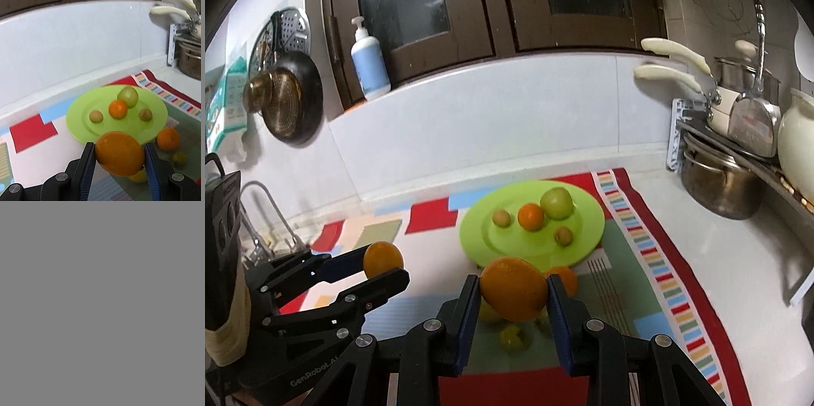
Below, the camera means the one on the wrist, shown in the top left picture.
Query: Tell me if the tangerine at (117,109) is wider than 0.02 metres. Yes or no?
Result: yes
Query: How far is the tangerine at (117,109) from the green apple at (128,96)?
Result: around 0.044 metres
